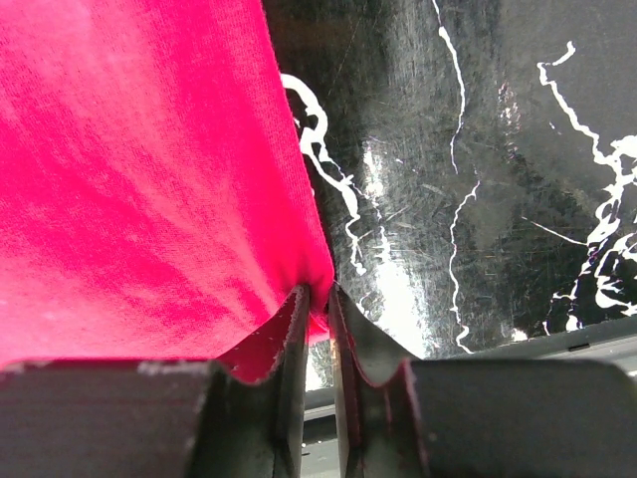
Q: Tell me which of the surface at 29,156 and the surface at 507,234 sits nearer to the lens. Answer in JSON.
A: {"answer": "surface at 29,156"}
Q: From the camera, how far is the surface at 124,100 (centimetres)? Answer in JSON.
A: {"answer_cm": 10.5}
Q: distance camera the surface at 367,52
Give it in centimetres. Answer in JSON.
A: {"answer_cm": 10.7}
